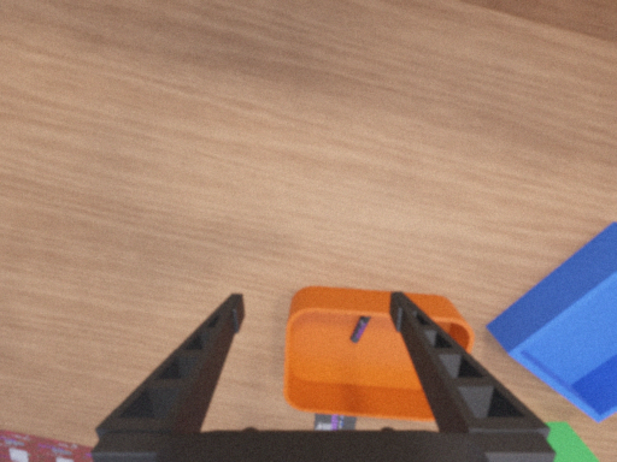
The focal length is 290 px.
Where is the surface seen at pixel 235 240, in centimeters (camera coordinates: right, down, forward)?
(-7.4, 0.9, 29.4)

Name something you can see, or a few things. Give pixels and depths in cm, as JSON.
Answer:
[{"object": "battery", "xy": [359, 329], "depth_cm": 30.9}, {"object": "tray", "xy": [363, 365], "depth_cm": 33.8}]

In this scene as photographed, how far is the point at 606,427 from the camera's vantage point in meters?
0.36

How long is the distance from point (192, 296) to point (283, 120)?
0.21m

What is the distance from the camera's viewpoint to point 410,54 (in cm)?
23.4

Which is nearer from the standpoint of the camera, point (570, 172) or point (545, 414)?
point (570, 172)

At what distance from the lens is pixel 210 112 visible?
0.835ft

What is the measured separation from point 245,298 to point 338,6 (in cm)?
28.2

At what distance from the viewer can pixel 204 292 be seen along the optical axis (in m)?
0.32

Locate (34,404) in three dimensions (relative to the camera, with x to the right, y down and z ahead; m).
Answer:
(-0.365, 0.232, 0.385)

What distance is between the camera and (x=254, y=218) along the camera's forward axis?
286mm

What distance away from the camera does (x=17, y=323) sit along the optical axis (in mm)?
340

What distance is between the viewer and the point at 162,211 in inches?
11.29

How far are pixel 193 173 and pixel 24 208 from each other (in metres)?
0.18

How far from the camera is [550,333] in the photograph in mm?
314

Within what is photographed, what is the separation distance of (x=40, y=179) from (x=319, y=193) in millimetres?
272

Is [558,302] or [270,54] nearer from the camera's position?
[270,54]

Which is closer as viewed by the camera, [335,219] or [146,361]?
[335,219]
